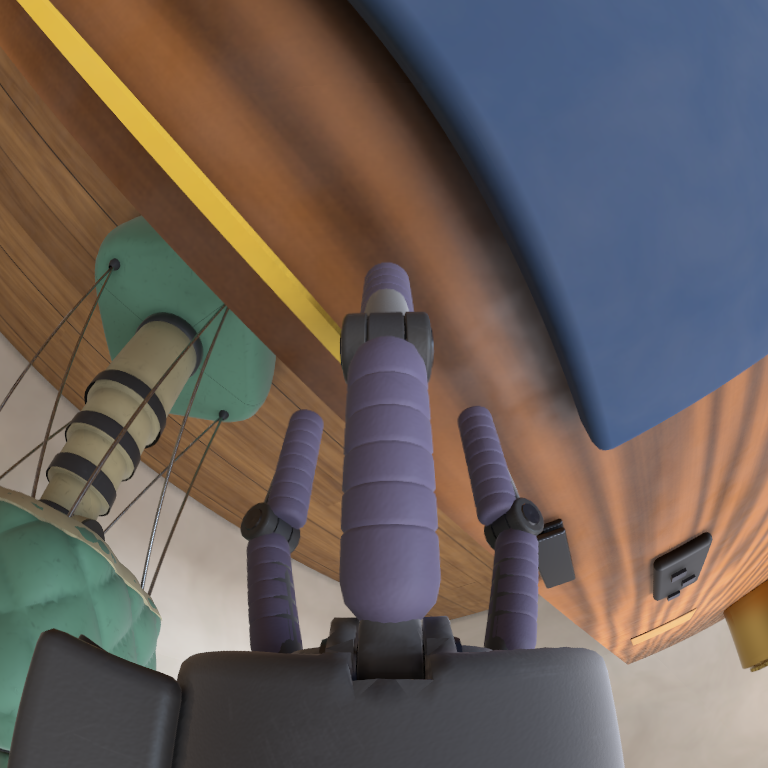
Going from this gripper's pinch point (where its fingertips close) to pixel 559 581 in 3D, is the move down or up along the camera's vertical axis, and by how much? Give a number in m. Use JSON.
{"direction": "down", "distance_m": 0.178}

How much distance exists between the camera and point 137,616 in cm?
35.5

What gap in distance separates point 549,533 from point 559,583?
11.4 centimetres

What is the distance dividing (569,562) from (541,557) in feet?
0.13

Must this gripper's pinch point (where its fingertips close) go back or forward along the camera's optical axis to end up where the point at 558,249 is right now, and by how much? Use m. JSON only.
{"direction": "back", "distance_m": 0.034}

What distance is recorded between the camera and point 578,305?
0.11 m

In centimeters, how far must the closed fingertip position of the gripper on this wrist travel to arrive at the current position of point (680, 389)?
12.8

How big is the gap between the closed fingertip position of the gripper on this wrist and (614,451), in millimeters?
158

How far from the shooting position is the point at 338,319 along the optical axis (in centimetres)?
14.6

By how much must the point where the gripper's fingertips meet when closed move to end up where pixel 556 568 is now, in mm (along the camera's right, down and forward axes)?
(144, 151, 143)

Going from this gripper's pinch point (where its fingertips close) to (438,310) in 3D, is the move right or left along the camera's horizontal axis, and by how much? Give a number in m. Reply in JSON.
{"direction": "right", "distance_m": 0.019}

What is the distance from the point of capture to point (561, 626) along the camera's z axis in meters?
2.07

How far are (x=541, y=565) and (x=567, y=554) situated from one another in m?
0.02

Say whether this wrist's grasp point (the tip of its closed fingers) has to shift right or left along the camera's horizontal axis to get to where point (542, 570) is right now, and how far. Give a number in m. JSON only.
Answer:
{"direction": "right", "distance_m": 0.130}

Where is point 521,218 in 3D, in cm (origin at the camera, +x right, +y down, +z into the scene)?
(3.8, -4.6, 9.5)

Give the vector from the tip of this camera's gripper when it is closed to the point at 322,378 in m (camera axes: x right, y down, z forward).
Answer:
(-0.028, -0.007, 0.031)

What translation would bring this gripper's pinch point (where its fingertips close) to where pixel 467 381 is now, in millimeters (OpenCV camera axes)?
(35, -6, 33)

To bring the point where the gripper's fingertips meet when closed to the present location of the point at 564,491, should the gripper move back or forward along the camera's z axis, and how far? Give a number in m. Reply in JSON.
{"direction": "forward", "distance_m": 0.091}

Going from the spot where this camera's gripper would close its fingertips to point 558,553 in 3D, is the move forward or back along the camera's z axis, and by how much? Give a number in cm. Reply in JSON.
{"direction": "forward", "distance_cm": 12.4}

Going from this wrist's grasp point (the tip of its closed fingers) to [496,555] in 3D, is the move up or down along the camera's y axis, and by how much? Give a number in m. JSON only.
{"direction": "down", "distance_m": 0.047}
